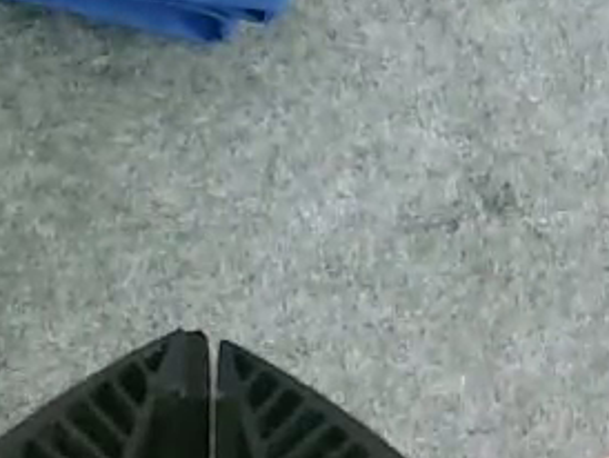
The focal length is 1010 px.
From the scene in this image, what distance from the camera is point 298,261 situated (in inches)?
11.92

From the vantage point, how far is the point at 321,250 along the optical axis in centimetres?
30.6

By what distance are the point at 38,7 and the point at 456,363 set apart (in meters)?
0.169

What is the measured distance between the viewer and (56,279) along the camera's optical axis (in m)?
0.271

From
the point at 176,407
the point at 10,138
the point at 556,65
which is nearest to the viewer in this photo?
the point at 176,407

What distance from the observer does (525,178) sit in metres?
0.335

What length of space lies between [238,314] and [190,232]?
1.13 inches

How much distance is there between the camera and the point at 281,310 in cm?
30.1

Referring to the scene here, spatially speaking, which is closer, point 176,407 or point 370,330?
point 176,407

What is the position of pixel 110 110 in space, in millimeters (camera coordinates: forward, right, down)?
(276, -54, -33)

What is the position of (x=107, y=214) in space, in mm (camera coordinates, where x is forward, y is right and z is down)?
(277, -54, -4)

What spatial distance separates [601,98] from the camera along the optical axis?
345mm

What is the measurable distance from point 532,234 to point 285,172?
0.091 metres

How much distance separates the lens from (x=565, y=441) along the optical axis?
0.349m

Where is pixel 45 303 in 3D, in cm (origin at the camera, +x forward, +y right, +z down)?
(27.0, -7.0, 2.0)

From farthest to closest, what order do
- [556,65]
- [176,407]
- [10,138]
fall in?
[556,65] > [10,138] > [176,407]

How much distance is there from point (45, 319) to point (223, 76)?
85mm

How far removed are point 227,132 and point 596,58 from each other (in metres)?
0.134

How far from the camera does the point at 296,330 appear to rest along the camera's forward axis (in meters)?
0.304

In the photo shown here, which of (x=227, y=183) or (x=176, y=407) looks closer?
(x=176, y=407)

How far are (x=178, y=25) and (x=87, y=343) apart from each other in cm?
9.0

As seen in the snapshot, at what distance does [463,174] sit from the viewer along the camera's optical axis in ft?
1.066
